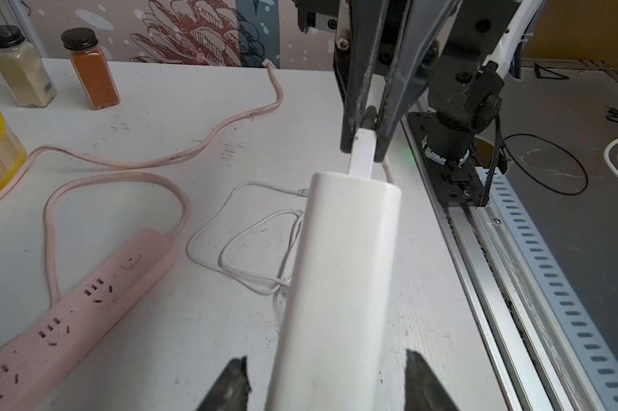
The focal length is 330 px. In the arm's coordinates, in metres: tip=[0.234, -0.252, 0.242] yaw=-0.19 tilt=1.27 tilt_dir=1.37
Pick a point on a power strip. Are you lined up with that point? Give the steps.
Power strip: pixel (1, 393)
Where the gripper would land, going straight down: (321, 368)
Error right in the picture ≈ -0.237 m
Error up in the picture ≈ 0.045 m (measured parallel to the ground, though from here the point appears below the landing spot)
Picture right, in the arm's axes = (cos(yaw), sin(yaw)) = (cos(-0.19), sin(-0.19)) = (0.982, -0.189)
Picture up, in the arm's axes = (-sin(yaw), cos(yaw)) = (0.189, 0.982)
Move = error right × picture right + error up × picture up = -0.237 × (0.982, -0.189) + 0.045 × (0.189, 0.982) = (-0.224, 0.089) m
New position = tip + move = (0.234, -0.252) + (-0.224, 0.089) = (0.010, -0.163) m
Distance to move = √((-0.224)² + 0.089²) = 0.241 m
Lined up (within 0.02 m)? 0.241 ≥ 0.02, so no
